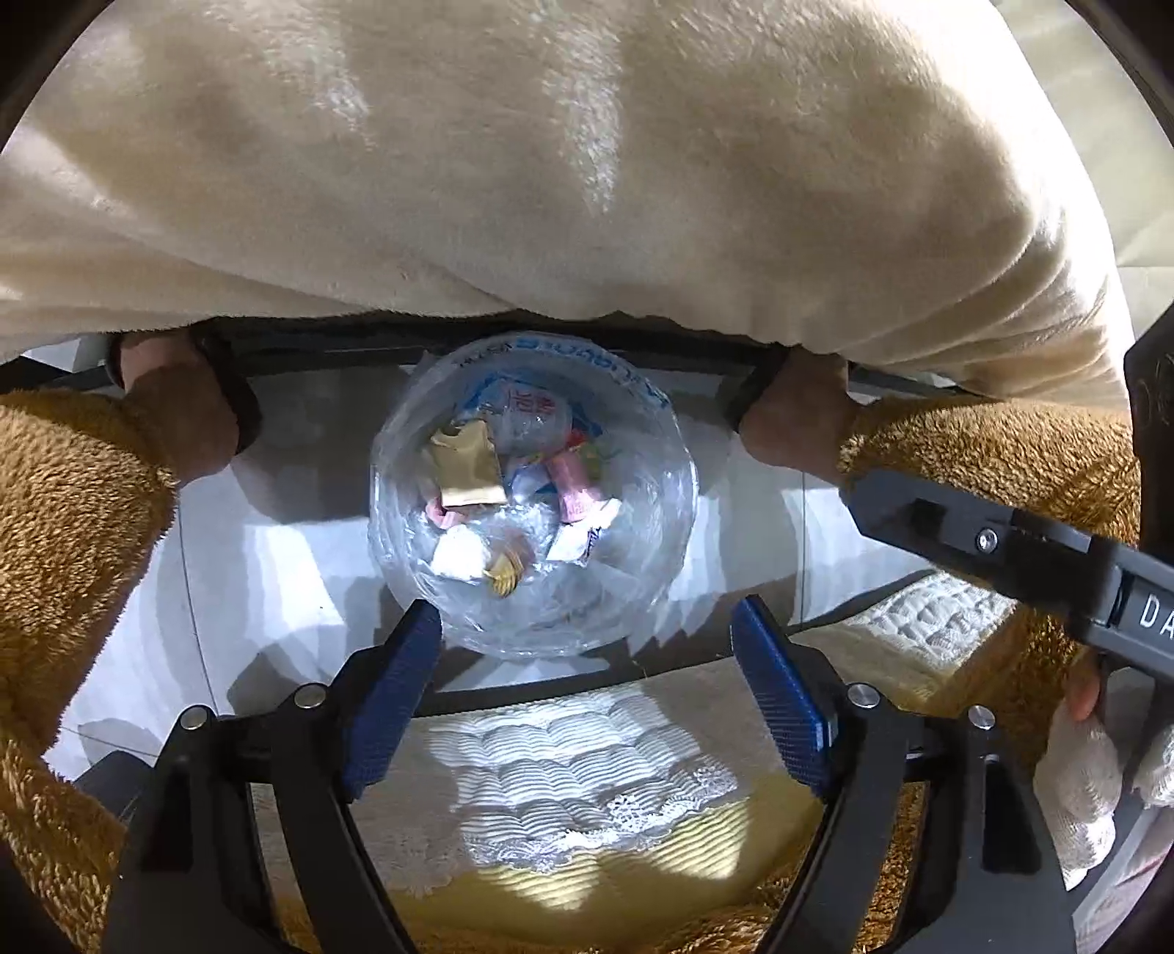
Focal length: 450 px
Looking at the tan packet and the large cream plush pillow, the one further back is the tan packet.
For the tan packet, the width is 0.058 m.
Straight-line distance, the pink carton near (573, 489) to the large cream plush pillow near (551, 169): 0.379 m.
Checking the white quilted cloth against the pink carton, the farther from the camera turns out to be the pink carton.
